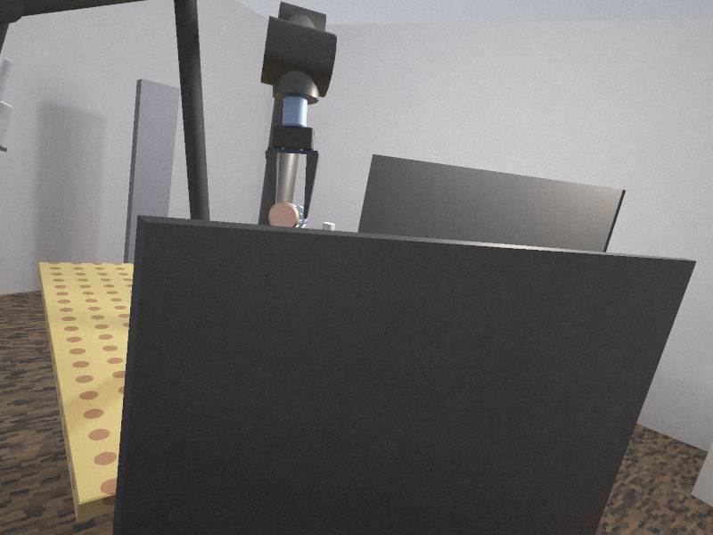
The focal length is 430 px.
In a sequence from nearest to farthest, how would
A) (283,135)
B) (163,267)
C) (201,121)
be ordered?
(163,267) → (283,135) → (201,121)

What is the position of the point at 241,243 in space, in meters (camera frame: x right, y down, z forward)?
(-0.073, -0.015, 0.273)

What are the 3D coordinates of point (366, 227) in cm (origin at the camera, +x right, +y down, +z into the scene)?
(4.7, -18.4, 199.7)

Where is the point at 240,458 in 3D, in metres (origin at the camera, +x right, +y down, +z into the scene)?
(-0.087, 0.143, 0.322)

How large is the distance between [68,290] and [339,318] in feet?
3.62

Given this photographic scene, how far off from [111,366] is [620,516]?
2.20 meters

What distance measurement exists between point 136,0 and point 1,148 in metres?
0.34

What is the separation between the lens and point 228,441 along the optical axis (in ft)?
1.02

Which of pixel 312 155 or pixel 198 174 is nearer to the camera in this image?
pixel 312 155

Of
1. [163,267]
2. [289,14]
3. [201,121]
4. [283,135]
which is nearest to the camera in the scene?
[163,267]

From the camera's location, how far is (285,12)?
42.26 inches

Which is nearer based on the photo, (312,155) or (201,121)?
(312,155)

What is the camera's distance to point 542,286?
1.729 feet

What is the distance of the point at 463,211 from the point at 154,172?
1533 millimetres

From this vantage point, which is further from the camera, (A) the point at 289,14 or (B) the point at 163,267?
(A) the point at 289,14

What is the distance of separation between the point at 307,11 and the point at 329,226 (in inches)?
21.87

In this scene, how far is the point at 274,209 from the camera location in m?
0.74

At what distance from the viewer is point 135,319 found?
0.25 m

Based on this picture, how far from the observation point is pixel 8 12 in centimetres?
61.6

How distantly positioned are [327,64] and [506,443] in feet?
2.18

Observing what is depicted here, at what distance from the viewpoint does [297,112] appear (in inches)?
30.36

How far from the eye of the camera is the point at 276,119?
110.9cm

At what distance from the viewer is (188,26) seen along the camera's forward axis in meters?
0.81
